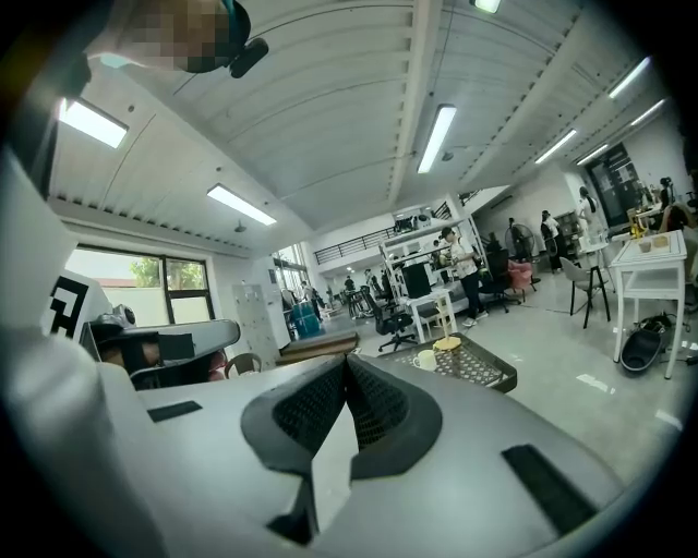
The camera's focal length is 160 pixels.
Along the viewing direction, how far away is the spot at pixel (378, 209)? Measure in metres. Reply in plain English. Looking through the camera, the spot at pixel (378, 209) is about 3.566m away.
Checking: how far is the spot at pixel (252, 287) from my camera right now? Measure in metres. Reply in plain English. From the lens, the spot at pixel (252, 287) is about 3.270m away.
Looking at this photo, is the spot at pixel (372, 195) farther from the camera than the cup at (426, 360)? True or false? true
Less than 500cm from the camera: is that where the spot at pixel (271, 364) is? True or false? true
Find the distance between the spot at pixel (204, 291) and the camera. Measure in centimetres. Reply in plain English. Measured from the camera, the spot at pixel (204, 291) is 265.9cm away.
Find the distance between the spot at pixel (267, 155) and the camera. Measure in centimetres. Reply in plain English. In this image, the depth of the spot at pixel (267, 155) is roughly 152.7cm.
